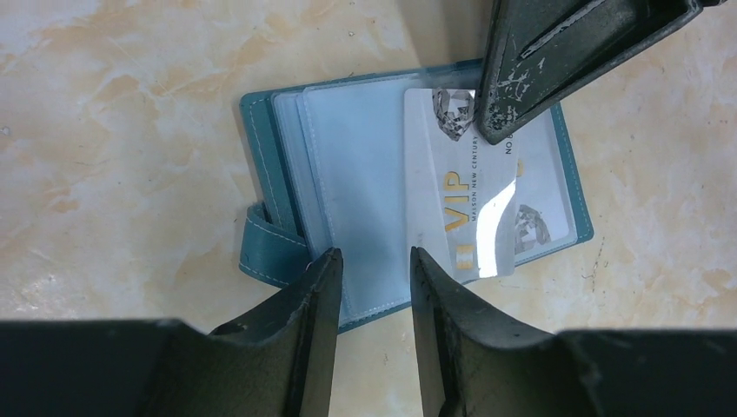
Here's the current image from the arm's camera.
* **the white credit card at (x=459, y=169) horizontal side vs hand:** right
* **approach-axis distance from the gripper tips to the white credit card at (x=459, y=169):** 0.041 meters
